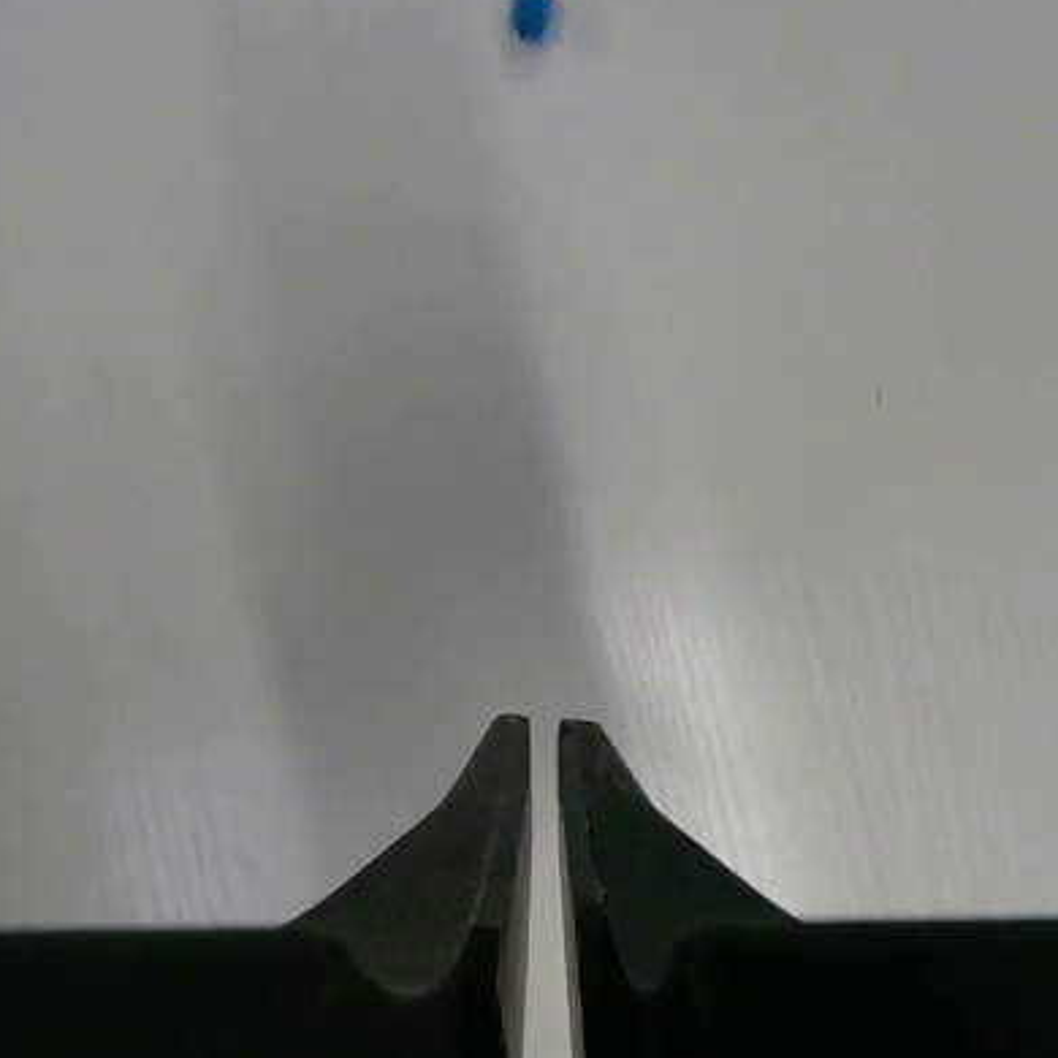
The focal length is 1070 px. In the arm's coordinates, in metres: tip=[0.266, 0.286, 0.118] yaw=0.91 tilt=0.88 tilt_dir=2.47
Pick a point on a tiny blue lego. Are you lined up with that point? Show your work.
Tiny blue lego: pixel (533, 1)
Where the gripper would land if lowered vertically: (545, 682)
Offset right in the image ≈ -0.001 m
Offset up in the image ≈ 0.179 m
Image right, in the arm's axes = (cos(yaw), sin(yaw)) = (cos(0.91), sin(0.91)) = (0.614, 0.790)
Image up, in the arm's axes = (-sin(yaw), cos(yaw)) = (-0.790, 0.614)
Move = offset right * image right + offset up * image up = -0.001 * (0.614, 0.790) + 0.179 * (-0.790, 0.614) = (-0.142, 0.109) m
Goal = tip + move = (0.266, 0.286) + (-0.142, 0.109) = (0.124, 0.395) m
Length of the move = sqrt((-0.142)^2 + 0.109^2) = 0.179 m
Lined up (within 0.02 m)? 0.179 >= 0.02, so no
